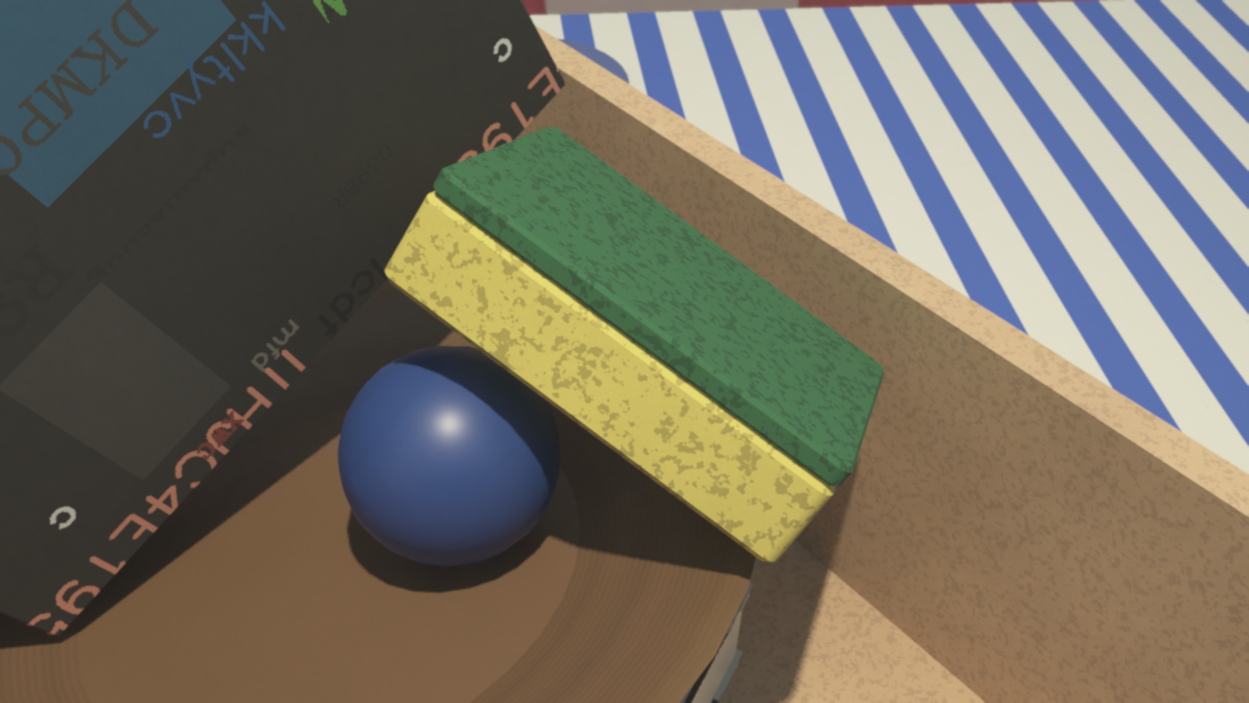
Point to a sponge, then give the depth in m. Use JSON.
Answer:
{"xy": [642, 334], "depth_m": 0.267}

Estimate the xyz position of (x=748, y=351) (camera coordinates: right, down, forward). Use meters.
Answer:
(0.028, 0.000, 0.284)

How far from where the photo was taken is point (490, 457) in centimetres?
29.4

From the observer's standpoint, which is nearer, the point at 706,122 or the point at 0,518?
the point at 0,518

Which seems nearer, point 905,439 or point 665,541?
point 665,541

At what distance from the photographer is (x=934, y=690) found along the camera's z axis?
369 millimetres

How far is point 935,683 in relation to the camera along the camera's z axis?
371 millimetres

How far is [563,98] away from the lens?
0.41 m

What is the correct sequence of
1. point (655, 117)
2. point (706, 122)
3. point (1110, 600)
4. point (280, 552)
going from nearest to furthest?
point (1110, 600)
point (280, 552)
point (655, 117)
point (706, 122)

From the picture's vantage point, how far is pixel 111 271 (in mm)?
279

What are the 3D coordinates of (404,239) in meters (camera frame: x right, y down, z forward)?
(-0.049, -0.025, 0.278)

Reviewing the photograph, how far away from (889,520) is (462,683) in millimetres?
140

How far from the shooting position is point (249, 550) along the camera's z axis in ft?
1.12

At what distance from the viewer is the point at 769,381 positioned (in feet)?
0.91

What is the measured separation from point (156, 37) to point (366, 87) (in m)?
0.06

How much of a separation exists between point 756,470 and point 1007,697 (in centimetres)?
14.1

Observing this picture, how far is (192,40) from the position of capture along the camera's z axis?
26.7 centimetres

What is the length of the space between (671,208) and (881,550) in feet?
0.40
